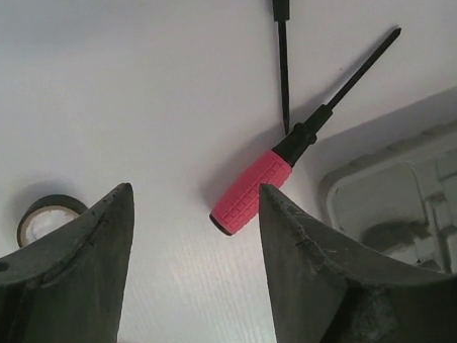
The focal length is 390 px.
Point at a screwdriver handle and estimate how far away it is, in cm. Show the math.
Pixel: (237, 207)
Edges: (219, 227), (281, 157)
Apparent span = sqrt((281 - 219)^2 + (227 - 157)^2) = 94 px
Actual span: about 5.4 cm
Distance = focal length * actual span / apparent span = 390 * 5.4 / 94 = 22.4 cm
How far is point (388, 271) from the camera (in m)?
0.068
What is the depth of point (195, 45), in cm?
22.0
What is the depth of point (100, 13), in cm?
20.9
